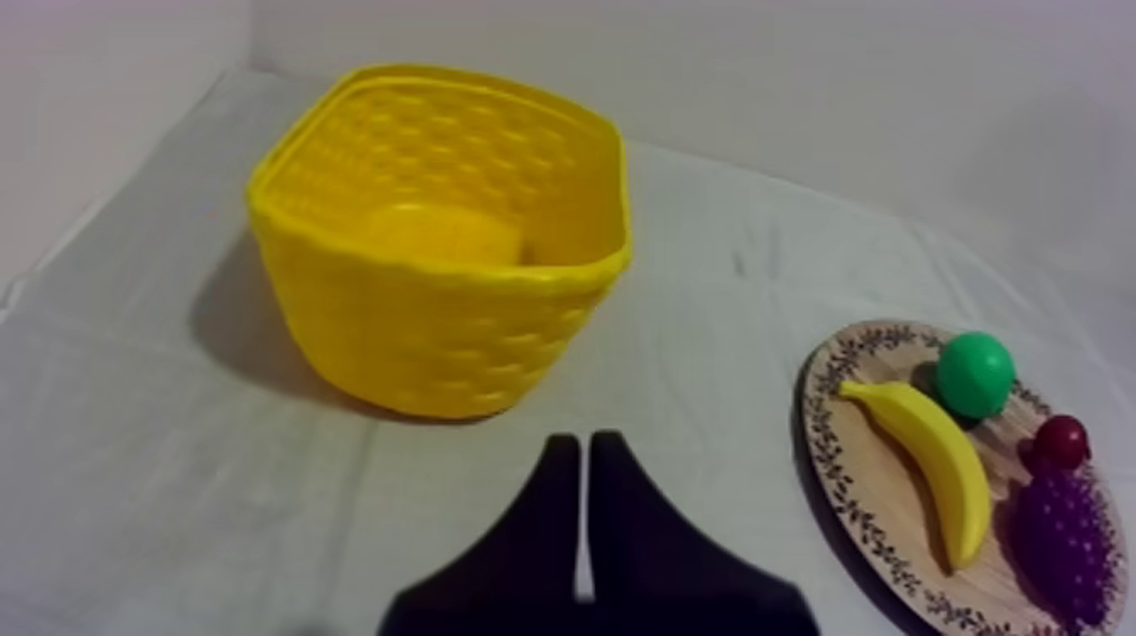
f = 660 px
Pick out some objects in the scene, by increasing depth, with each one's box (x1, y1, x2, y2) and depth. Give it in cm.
purple grape bunch: [1011, 469, 1111, 626], 31.8 cm
yellow banana: [838, 381, 991, 570], 36.3 cm
round wooden plate: [798, 321, 1128, 636], 36.4 cm
red ball: [1033, 414, 1090, 470], 40.1 cm
green ball: [935, 332, 1016, 418], 42.0 cm
yellow plastic basket: [248, 66, 631, 418], 46.5 cm

